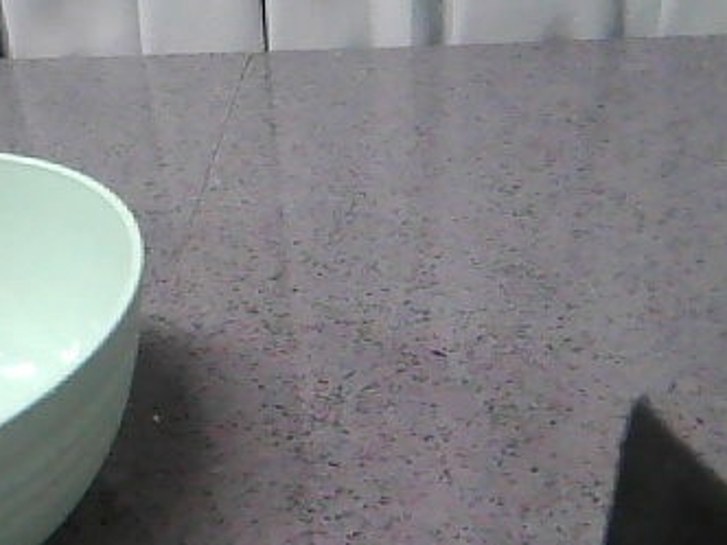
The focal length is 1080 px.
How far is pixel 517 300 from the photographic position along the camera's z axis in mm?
481

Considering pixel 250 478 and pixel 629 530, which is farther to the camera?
pixel 250 478

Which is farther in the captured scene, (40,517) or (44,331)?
(44,331)

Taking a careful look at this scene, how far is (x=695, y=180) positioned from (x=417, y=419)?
0.239m

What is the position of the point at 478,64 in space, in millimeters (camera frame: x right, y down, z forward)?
(75, -137, 720)

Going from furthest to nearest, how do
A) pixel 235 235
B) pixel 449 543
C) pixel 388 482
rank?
pixel 235 235
pixel 388 482
pixel 449 543

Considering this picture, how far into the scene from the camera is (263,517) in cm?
37.1

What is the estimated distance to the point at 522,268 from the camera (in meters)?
0.504

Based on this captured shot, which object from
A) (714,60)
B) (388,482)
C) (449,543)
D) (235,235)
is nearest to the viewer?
(449,543)

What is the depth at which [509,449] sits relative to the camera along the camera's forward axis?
1.312 ft

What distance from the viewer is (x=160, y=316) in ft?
1.562

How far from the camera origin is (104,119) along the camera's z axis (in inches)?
26.12

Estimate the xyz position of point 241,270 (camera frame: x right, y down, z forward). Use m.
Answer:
(-0.057, -0.001, 0.507)

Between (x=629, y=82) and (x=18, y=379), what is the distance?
43.5 centimetres

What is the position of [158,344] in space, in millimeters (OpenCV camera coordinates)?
(-88, 31, 458)

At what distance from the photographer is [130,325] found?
317mm

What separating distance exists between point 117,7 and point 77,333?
41.7 cm

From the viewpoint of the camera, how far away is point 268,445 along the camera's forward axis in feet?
1.319

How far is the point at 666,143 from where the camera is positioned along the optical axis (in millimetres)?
610

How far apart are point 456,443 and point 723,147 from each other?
0.939ft

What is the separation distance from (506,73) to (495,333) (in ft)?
0.950

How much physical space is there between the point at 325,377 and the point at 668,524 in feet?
1.105

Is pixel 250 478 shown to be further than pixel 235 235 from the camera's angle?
No
